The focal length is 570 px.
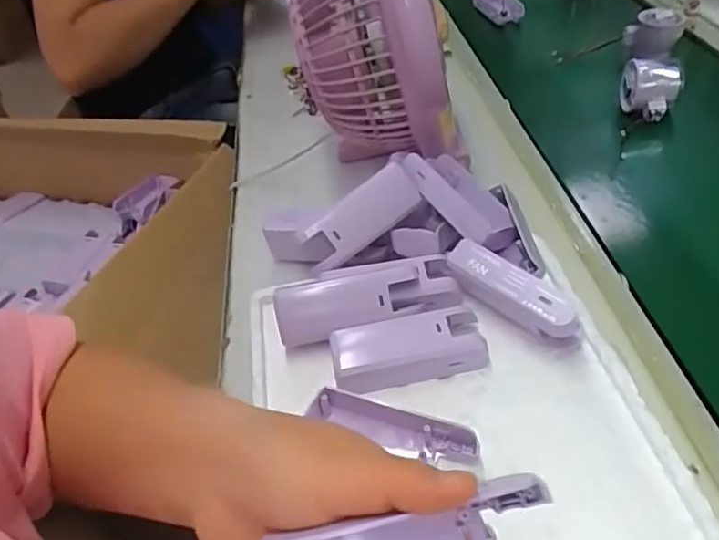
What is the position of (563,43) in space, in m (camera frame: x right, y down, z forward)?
(0.414, -0.459, 1.148)

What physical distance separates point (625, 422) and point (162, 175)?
2.259 feet

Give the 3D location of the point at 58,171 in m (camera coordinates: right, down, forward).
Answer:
(-0.437, -0.142, 0.843)

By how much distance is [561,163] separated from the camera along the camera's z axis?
1.539 metres

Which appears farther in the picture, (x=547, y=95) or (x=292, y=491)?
(x=547, y=95)

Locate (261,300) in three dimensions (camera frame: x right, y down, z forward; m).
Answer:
(-0.082, 0.026, 0.474)

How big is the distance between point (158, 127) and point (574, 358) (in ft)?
1.970

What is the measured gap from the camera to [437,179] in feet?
1.533

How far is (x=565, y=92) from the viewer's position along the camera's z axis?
1.298 metres

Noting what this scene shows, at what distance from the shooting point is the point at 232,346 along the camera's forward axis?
1.526 ft

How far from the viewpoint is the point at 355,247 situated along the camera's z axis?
0.456 metres

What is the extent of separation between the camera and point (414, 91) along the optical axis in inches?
18.87

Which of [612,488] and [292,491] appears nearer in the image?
[292,491]

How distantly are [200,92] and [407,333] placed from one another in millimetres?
759

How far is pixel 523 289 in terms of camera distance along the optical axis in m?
0.395

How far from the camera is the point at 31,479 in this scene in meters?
0.308

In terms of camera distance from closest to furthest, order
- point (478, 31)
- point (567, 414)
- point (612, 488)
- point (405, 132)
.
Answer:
point (612, 488), point (567, 414), point (405, 132), point (478, 31)

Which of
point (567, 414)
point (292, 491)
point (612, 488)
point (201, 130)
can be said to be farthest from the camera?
point (201, 130)

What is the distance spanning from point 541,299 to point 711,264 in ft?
3.227

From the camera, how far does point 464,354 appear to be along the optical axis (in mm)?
391

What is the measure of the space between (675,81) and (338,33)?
417 millimetres

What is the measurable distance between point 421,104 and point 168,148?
439mm

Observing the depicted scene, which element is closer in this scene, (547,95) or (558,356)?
(558,356)
